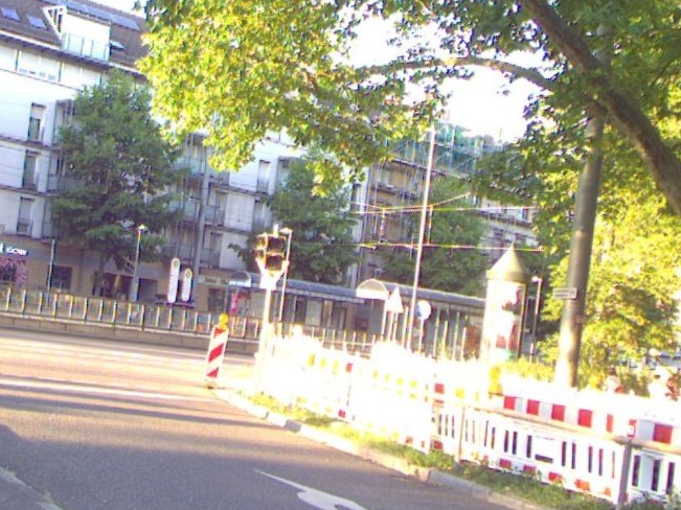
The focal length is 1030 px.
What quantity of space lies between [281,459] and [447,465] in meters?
2.36

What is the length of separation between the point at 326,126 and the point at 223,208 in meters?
47.7

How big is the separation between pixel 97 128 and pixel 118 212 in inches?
202

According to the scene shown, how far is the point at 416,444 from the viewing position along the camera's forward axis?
14075 mm

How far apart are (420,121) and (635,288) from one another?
11795 mm

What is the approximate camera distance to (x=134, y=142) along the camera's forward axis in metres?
57.8

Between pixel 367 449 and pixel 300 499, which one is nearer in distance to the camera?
pixel 300 499

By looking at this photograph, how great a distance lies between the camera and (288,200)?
68.6 meters

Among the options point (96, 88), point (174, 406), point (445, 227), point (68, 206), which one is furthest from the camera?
point (445, 227)

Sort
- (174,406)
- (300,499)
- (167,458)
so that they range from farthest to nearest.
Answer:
(174,406) > (167,458) > (300,499)

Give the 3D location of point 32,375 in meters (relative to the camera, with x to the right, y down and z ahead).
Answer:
(-5.29, 2.01, 17.19)

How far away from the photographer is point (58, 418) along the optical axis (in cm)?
1190

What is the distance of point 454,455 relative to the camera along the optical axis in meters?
12.8

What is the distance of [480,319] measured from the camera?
4981 cm

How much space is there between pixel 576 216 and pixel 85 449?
46.8ft

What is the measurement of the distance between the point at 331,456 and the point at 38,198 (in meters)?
51.6

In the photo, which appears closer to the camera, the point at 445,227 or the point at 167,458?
the point at 167,458

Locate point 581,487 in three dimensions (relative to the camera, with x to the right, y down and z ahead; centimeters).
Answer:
(255, 245, 1179)

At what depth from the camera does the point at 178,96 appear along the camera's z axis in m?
19.4

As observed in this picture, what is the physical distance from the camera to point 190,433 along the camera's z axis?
41.3ft

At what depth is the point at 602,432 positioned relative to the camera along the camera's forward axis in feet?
37.4

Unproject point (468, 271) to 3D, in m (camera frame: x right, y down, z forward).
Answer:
(9.04, 1.25, 79.38)

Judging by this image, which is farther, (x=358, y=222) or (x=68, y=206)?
(x=358, y=222)
